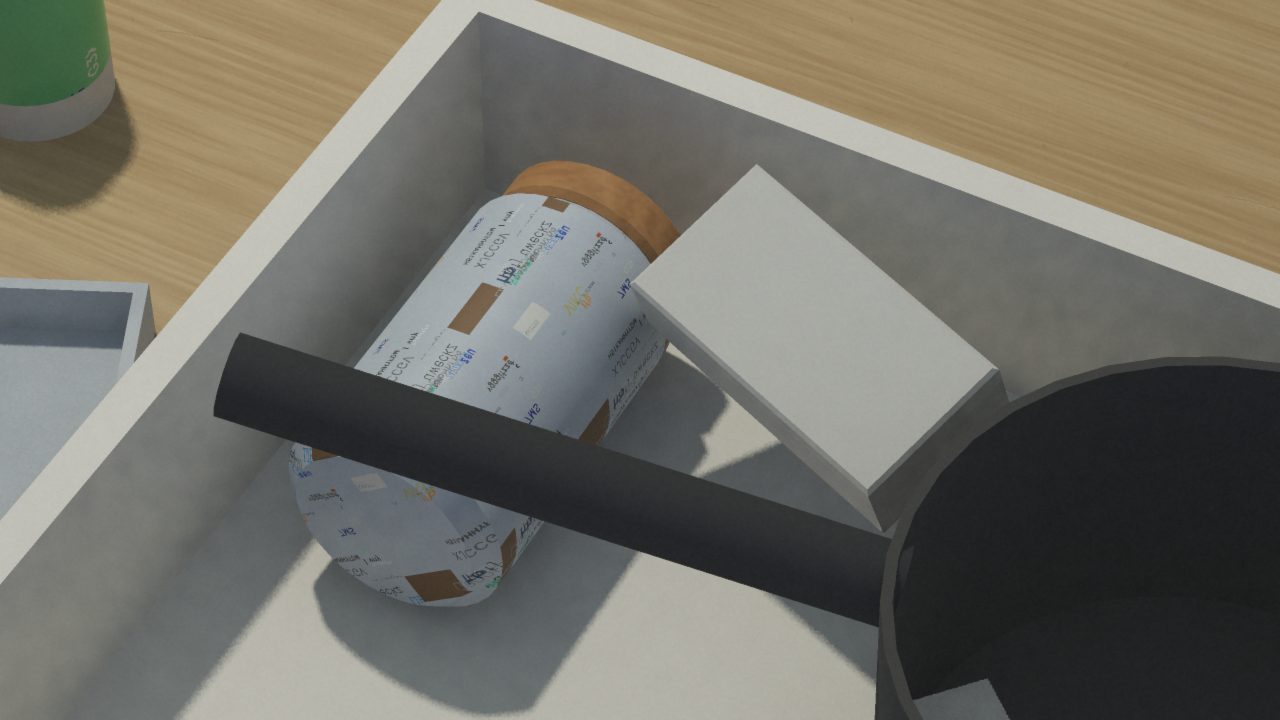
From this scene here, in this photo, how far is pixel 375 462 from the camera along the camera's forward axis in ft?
2.844

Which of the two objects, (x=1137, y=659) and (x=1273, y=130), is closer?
(x=1137, y=659)

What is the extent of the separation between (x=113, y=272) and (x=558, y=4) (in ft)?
0.576

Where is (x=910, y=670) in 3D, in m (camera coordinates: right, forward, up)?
(0.070, 0.920, -0.080)

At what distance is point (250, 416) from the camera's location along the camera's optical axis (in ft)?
2.838

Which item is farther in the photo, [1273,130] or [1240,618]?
[1273,130]

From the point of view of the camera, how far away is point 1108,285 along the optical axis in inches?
38.35

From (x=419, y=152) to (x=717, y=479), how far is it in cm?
12.8

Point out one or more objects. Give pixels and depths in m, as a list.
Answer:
- jar (503,349): 0.947 m

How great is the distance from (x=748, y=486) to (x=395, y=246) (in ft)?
0.413

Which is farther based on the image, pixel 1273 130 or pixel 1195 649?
pixel 1273 130

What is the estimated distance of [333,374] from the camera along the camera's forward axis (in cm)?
86.5

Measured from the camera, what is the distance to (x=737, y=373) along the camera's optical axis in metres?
0.940

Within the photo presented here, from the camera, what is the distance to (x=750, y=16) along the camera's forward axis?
113.4 cm

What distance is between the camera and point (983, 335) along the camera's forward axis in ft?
3.323

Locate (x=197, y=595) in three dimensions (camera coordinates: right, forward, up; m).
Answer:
(-0.120, 0.973, -0.064)

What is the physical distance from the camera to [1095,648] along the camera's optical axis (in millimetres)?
957

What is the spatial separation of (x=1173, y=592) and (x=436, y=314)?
0.699ft
